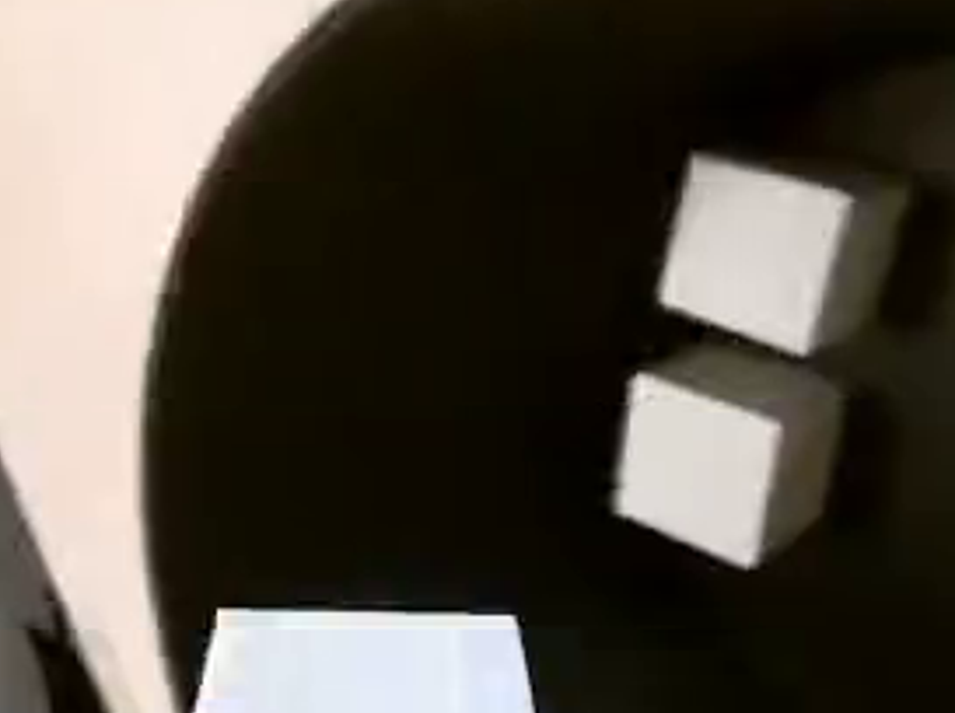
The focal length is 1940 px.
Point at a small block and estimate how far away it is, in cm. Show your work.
Location: (732, 431)
Edges: (627, 428), (827, 478)
Size in pixels = √((827 - 627)² + (478 - 428)²) = 206 px
Physical size ≈ 2.6 cm
Depth = focal length × physical size / size in pixels = 1940 × 2.6 / 206 = 24.5 cm
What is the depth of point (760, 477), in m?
0.222
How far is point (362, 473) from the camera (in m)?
0.207
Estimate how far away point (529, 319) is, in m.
0.219
